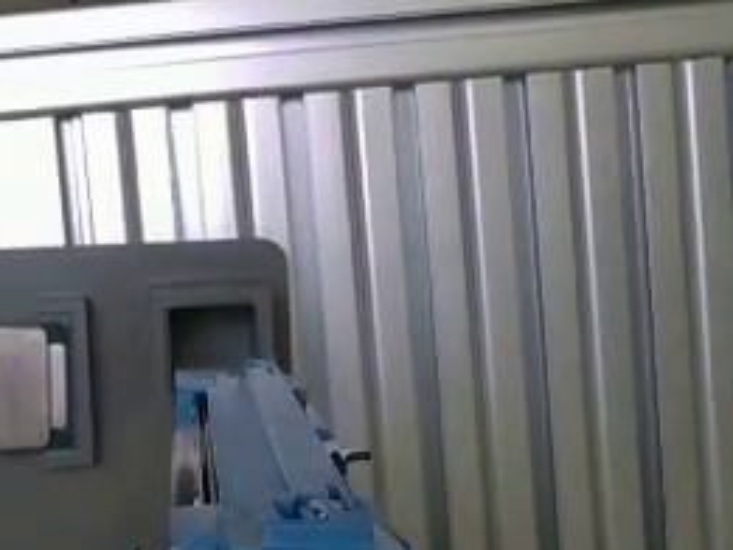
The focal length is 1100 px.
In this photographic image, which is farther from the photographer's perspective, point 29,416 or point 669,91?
point 669,91

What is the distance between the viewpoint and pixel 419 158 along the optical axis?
1.325 ft

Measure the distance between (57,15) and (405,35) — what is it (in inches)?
4.89

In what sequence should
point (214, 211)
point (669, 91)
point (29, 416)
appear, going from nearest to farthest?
point (29, 416) → point (214, 211) → point (669, 91)

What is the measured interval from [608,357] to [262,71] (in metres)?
0.163

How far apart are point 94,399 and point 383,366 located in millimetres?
105

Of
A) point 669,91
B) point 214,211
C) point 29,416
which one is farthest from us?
point 669,91

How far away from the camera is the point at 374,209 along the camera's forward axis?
0.401 metres

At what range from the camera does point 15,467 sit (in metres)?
0.374

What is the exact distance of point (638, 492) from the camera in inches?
16.64

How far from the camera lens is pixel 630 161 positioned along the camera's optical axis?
420 mm

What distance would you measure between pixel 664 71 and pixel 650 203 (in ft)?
0.156

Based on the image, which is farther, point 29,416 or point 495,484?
point 495,484

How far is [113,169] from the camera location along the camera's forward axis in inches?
15.08

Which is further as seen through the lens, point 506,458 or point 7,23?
point 506,458

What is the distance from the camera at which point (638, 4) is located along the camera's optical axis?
420mm

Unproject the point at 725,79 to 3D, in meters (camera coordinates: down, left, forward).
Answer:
(-0.071, -0.127, 0.424)

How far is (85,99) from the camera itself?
379 mm

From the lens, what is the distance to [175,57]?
385 millimetres

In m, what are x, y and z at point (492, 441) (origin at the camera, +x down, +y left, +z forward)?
(0.061, -0.044, 0.414)

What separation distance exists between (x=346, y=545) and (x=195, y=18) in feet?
0.979

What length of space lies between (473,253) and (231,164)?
3.67 inches

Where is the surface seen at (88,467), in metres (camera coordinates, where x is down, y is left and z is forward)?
(0.068, 0.098, 0.379)
